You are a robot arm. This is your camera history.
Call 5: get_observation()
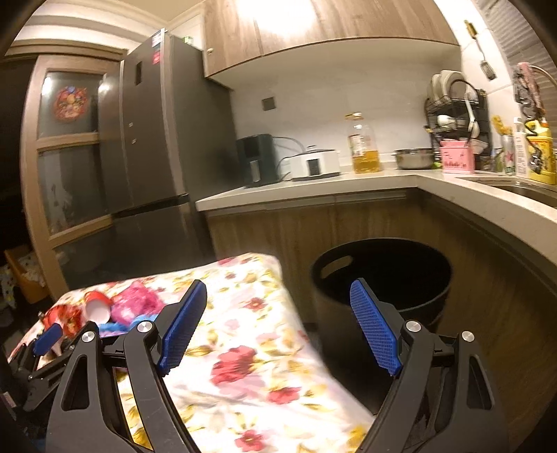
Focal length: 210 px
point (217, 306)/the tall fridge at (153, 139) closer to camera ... Point (217, 306).
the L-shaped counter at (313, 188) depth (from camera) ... 32.4 inches.
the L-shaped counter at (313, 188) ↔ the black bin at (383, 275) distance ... 19.9 inches.
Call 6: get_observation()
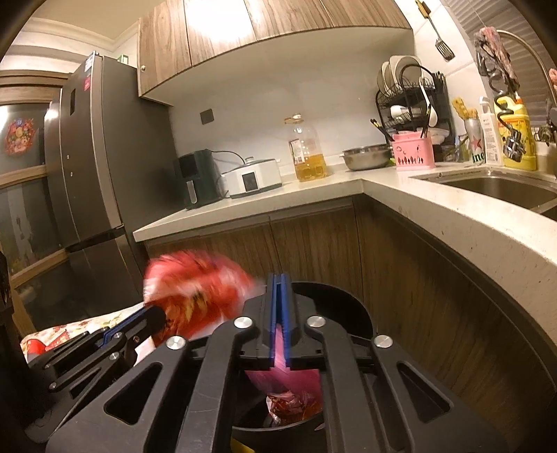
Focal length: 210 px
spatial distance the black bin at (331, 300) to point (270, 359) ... 8.9 inches.
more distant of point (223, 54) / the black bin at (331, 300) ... Point (223, 54).
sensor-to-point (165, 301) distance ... 5.5 inches.
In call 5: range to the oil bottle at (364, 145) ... 40.0 inches.
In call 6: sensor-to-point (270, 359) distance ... 2.6 inches.
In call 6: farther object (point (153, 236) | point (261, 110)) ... Point (261, 110).
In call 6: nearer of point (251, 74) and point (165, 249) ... Point (165, 249).
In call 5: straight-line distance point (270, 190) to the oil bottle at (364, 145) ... 23.0 inches.
